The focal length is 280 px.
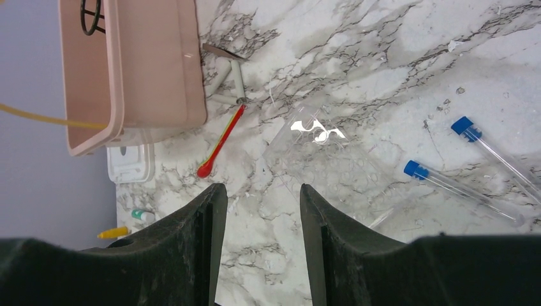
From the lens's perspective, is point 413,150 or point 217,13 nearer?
point 413,150

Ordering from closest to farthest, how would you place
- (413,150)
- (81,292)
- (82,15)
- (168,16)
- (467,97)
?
(81,292)
(467,97)
(413,150)
(168,16)
(82,15)

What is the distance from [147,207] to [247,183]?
1.014 ft

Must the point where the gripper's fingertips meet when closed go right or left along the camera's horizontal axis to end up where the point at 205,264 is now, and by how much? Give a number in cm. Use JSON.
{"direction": "left", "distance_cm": 2.0}

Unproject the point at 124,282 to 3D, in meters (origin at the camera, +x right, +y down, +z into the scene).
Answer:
(-0.028, 0.024, 0.052)

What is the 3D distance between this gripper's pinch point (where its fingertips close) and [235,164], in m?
0.249

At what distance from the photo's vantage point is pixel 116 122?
31.1cm

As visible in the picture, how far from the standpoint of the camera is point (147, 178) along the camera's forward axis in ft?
1.834

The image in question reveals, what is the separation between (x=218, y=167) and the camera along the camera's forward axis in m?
0.419

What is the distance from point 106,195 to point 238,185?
51.3 cm

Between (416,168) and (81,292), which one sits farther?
(416,168)

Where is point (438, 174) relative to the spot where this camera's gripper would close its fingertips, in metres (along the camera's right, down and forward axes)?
(0.143, -0.002, 0.079)

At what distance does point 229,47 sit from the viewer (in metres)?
0.396

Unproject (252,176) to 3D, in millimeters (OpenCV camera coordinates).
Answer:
(-25, 30, 371)

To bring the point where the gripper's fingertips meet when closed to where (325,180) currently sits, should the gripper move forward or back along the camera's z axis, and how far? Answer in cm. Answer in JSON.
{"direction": "forward", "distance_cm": 15.0}

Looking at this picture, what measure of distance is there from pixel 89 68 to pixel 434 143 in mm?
530

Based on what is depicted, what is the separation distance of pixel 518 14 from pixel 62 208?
84.2 centimetres

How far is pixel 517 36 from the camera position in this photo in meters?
0.194

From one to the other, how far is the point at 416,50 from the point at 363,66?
4.8 cm

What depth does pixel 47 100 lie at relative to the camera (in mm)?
639

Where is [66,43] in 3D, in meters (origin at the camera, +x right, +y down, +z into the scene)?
(-0.341, -0.184, 0.453)

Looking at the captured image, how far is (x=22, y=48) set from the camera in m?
0.611

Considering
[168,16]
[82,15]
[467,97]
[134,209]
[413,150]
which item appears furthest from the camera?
[134,209]

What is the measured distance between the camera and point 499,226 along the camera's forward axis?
0.664ft

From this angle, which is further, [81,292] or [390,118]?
[390,118]

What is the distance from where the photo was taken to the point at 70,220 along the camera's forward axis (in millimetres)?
661

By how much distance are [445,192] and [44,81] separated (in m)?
0.812
